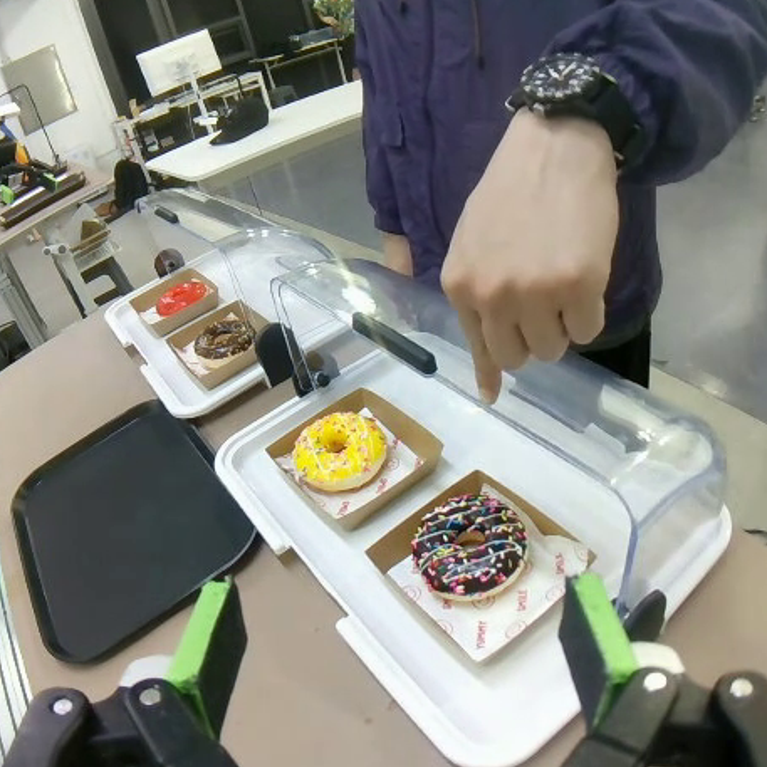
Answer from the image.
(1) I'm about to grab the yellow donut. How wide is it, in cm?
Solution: 9.3
